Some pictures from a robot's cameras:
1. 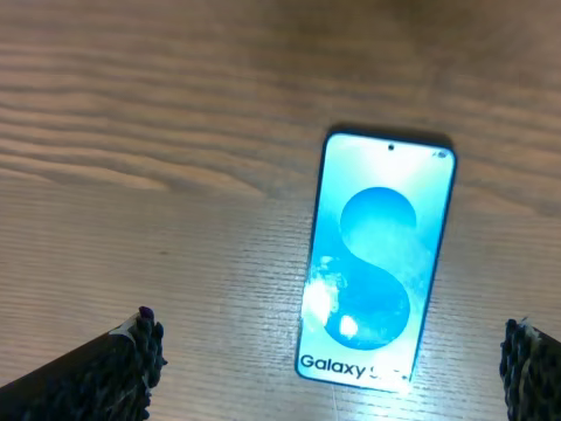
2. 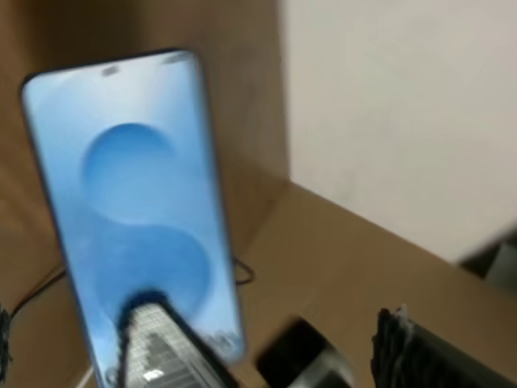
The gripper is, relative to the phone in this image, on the right.
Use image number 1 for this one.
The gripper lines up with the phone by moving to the right.
